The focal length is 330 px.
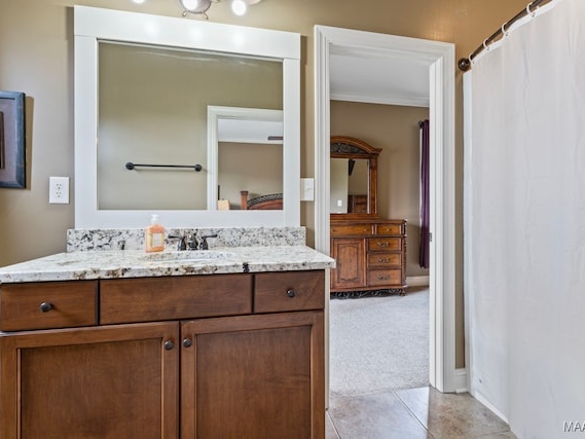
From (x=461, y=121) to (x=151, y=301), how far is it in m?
1.83

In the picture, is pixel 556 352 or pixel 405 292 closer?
pixel 556 352

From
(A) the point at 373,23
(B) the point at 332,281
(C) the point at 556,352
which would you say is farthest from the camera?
(B) the point at 332,281

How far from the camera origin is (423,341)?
8.40ft

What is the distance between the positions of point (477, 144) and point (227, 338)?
1.58 m

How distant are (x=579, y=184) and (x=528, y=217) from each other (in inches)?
9.9

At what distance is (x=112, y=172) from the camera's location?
1.55 m

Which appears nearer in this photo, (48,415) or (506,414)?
(48,415)

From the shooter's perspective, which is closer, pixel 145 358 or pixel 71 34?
pixel 145 358

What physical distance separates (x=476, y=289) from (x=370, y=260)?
2004 mm

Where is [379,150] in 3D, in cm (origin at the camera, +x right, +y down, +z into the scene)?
(111, -87, 412)

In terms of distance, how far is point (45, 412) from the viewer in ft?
3.30

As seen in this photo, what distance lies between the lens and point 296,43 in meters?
1.67

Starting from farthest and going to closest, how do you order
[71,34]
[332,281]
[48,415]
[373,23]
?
1. [332,281]
2. [373,23]
3. [71,34]
4. [48,415]

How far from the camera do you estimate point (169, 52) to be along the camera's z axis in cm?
160

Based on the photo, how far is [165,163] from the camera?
5.27 feet

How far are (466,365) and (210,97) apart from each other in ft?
6.72

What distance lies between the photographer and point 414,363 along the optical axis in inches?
87.0

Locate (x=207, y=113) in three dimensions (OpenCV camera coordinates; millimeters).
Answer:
(-427, -532, 1661)

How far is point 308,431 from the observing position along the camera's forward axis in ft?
3.86

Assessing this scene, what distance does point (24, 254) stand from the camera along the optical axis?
146cm

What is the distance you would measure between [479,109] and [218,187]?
4.69 feet

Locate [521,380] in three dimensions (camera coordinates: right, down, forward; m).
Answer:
(1.01, 0.71, 1.43)
